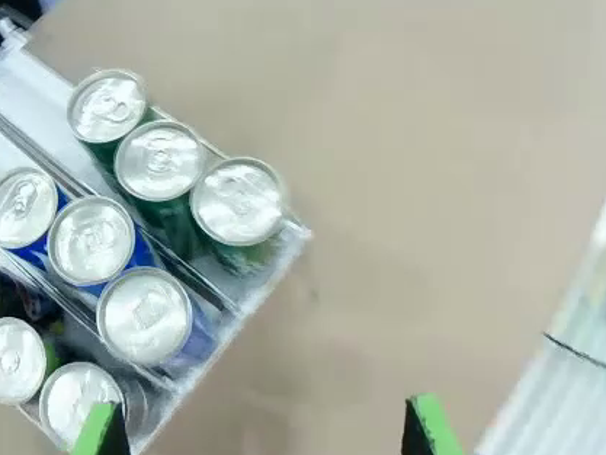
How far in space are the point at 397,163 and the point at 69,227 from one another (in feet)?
0.940

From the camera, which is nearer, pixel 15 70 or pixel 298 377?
pixel 298 377

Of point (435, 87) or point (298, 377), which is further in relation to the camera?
point (435, 87)

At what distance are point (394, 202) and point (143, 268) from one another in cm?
24.4

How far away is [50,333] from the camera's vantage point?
0.357 metres

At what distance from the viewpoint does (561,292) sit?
435 mm

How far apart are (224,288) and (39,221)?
0.169 meters

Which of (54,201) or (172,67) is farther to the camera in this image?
(172,67)

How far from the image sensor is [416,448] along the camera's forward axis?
0.417 feet

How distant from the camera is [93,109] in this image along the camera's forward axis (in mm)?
297

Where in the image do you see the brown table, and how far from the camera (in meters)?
(410, 111), 0.472 meters

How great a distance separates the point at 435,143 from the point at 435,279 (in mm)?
126

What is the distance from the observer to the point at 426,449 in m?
0.119

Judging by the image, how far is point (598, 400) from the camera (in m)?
0.539

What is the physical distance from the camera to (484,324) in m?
0.421

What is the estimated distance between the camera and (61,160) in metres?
0.431

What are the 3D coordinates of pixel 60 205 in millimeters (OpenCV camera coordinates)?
(-143, -14, 286)

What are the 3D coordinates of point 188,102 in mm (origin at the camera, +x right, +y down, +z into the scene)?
(-103, -114, 458)
